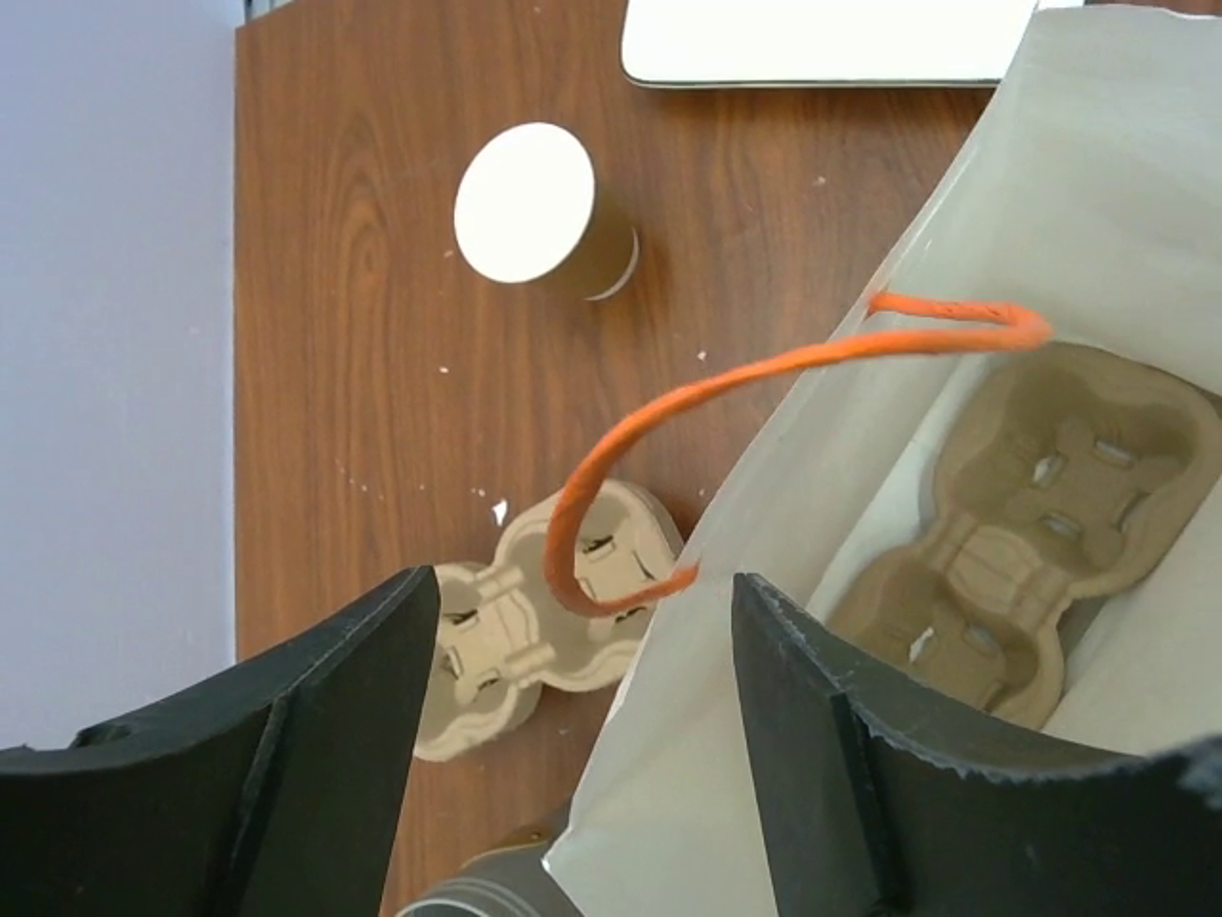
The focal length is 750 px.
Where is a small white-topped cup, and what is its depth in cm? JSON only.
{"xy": [537, 220], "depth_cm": 40.3}
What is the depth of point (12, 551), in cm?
47.7
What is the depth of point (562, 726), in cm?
47.6
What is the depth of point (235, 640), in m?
0.606
